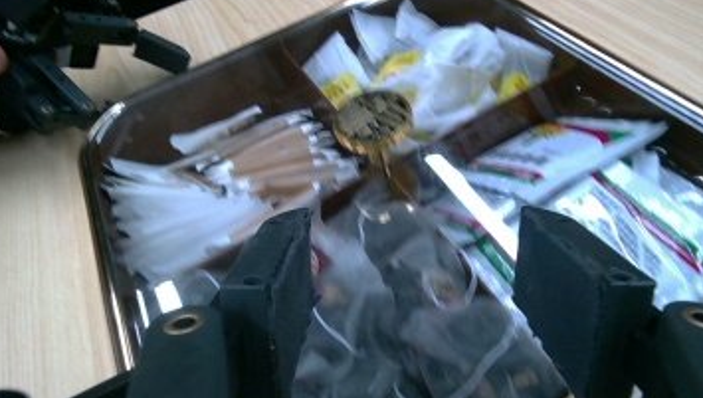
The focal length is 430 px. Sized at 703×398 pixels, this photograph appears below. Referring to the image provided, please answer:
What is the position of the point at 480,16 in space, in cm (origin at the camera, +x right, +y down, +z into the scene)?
(8.1, -11.5, 26.9)

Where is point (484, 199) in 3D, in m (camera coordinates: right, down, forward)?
(0.059, 0.000, 0.188)

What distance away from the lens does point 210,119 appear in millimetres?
276

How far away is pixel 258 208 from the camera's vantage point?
0.198 metres

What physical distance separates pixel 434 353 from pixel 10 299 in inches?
10.18

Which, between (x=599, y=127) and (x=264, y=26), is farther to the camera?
(x=264, y=26)

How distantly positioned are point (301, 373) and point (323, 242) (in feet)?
0.165

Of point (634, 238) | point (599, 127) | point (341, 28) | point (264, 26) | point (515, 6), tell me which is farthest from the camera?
point (264, 26)

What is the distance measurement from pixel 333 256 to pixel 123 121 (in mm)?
159

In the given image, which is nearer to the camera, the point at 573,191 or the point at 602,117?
the point at 573,191

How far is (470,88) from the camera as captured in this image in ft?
0.766

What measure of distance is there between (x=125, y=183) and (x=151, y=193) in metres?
0.026

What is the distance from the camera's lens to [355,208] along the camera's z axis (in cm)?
18.4

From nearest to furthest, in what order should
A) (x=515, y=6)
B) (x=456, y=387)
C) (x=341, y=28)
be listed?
(x=456, y=387) < (x=515, y=6) < (x=341, y=28)

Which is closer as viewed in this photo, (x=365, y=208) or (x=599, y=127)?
(x=365, y=208)

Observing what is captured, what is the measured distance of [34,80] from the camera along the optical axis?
11.32 inches

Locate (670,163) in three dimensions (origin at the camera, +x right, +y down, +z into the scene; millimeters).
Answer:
(144, -16, 185)

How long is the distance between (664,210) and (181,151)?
0.804 feet

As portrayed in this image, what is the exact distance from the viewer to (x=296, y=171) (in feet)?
0.699

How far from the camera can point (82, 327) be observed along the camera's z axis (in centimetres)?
24.3

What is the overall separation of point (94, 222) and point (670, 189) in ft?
0.837

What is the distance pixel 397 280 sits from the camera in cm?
16.1

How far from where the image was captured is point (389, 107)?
177 millimetres
